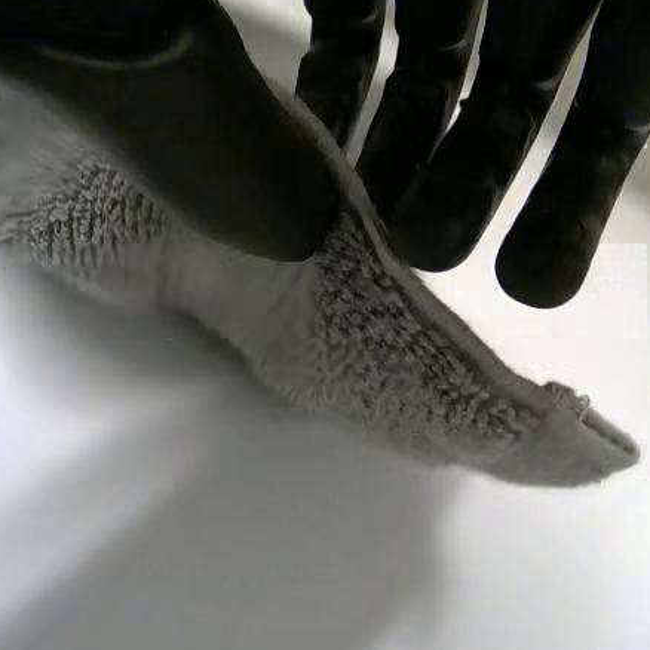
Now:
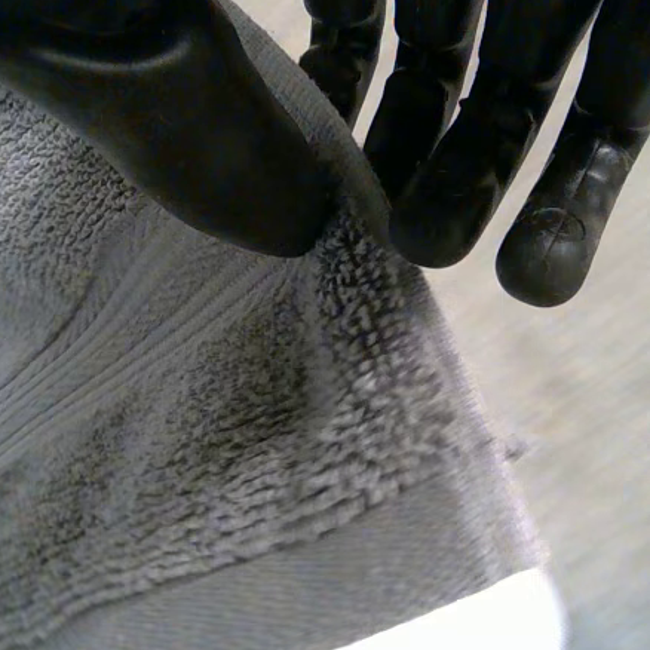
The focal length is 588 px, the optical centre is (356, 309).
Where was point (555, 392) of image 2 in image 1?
out of view
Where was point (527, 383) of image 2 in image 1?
out of view
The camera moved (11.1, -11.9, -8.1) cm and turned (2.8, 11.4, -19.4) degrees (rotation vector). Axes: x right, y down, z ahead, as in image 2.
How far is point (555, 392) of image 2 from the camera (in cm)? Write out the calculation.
Same point in image 1: out of view, so can't triangulate
Estimated depth ≈ 71.2 cm
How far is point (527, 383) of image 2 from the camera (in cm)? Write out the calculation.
Same point in image 1: out of view, so can't triangulate
Estimated depth ≈ 72.7 cm
